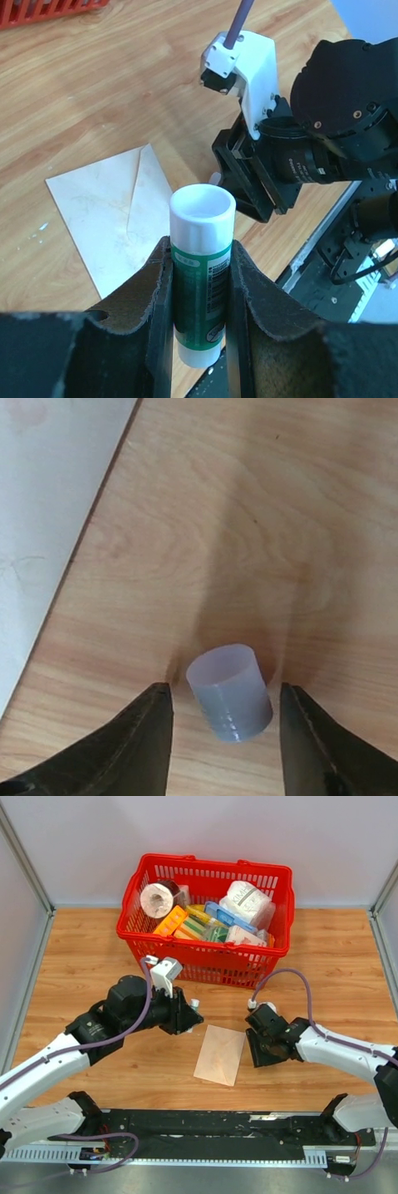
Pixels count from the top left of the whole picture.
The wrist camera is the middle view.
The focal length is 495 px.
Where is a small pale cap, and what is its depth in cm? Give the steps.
Position in the image: (230, 697)
Edge pixels: (213, 649), (252, 737)
Apparent size = √((252 − 213)² + (737 − 649)²) = 96 px
Physical size ≈ 2.8 cm
Depth = focal length × physical size ÷ apparent size = 495 × 2.8 ÷ 96 = 14.4 cm
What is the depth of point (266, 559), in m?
0.132
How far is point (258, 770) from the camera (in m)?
0.169
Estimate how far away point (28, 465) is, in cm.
12.1
